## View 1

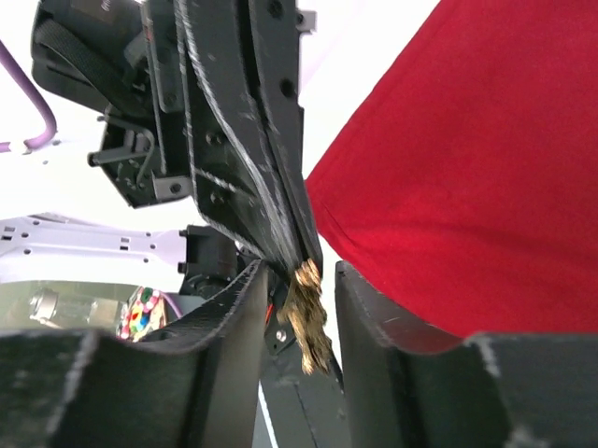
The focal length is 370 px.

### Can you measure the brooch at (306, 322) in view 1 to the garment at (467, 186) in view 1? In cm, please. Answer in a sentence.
The direct distance between the brooch at (306, 322) in view 1 and the garment at (467, 186) in view 1 works out to 29.3 centimetres.

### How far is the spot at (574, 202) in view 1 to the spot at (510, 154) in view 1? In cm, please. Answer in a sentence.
Between the spot at (574, 202) in view 1 and the spot at (510, 154) in view 1, the distance is 7.2 centimetres.

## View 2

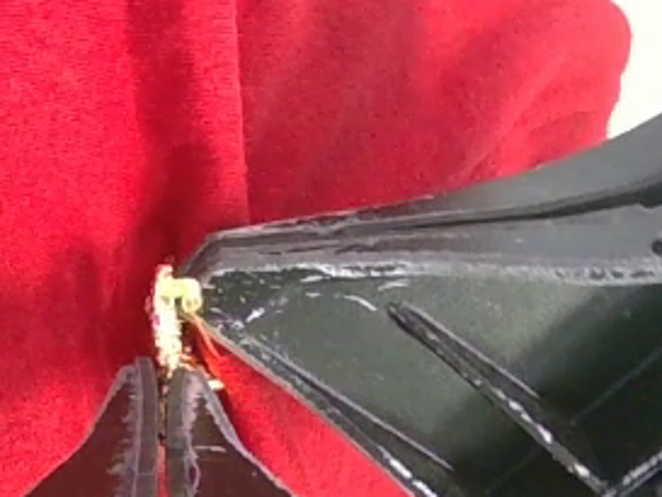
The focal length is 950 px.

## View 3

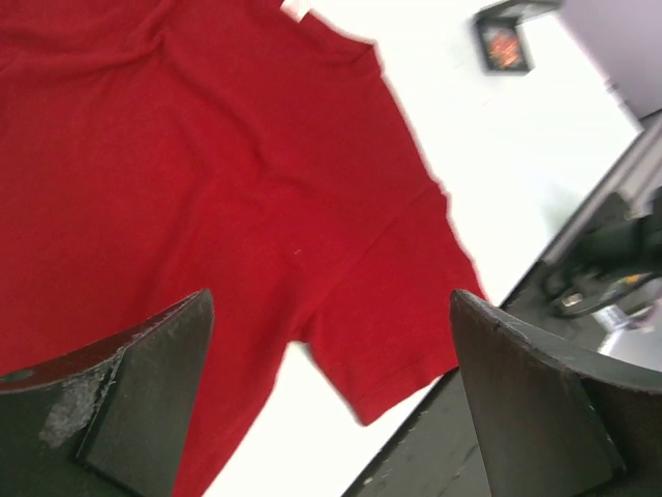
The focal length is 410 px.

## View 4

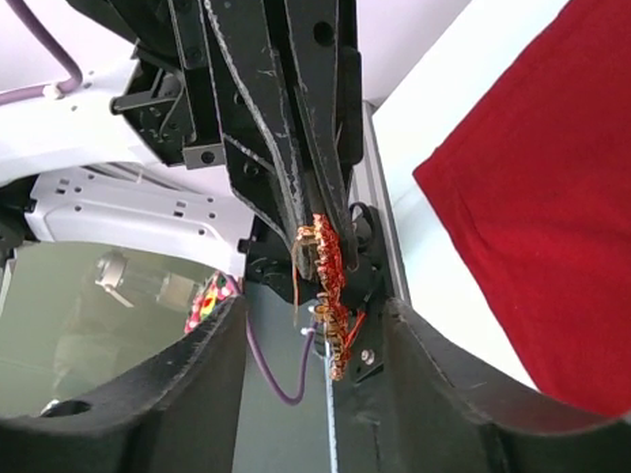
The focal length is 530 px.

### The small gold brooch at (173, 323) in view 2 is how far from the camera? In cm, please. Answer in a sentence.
The camera sees the small gold brooch at (173, 323) in view 2 at a depth of 16.0 centimetres.

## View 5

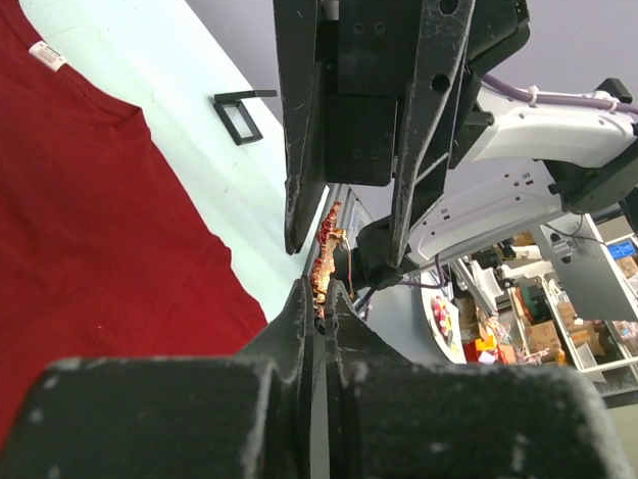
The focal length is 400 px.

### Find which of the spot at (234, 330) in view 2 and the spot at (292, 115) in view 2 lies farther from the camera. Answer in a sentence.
Given the spot at (234, 330) in view 2 and the spot at (292, 115) in view 2, the farther one from the lens is the spot at (292, 115) in view 2.

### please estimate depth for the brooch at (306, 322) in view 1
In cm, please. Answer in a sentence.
From where the picture was taken, the brooch at (306, 322) in view 1 is about 13.0 centimetres away.

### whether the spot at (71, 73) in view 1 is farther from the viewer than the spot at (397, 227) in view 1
No.

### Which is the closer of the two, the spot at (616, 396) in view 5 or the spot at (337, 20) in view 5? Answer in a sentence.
Between the spot at (616, 396) in view 5 and the spot at (337, 20) in view 5, the one closer to the camera is the spot at (337, 20) in view 5.

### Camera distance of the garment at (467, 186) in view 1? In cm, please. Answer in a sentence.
The z-distance from the camera to the garment at (467, 186) in view 1 is 36.2 centimetres.

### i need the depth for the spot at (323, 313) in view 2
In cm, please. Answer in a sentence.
The spot at (323, 313) in view 2 appears at a camera distance of 16.4 centimetres.

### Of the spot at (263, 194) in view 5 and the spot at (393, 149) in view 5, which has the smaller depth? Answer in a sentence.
Out of the spot at (263, 194) in view 5 and the spot at (393, 149) in view 5, closest to the camera is the spot at (393, 149) in view 5.

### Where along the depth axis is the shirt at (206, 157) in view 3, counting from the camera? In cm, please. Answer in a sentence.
The photo places the shirt at (206, 157) in view 3 at a depth of 35.5 centimetres.

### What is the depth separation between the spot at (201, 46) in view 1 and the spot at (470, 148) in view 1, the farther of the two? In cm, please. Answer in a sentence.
The depth of the spot at (470, 148) in view 1 exceeds that of the spot at (201, 46) in view 1 by 22.4 centimetres.

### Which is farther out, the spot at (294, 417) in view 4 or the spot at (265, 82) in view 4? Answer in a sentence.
Depth comparison of the spot at (294, 417) in view 4 and the spot at (265, 82) in view 4: the farther is the spot at (294, 417) in view 4.

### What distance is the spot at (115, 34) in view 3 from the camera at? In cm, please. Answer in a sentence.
By my estimate, the spot at (115, 34) in view 3 is 34.7 centimetres from the camera.

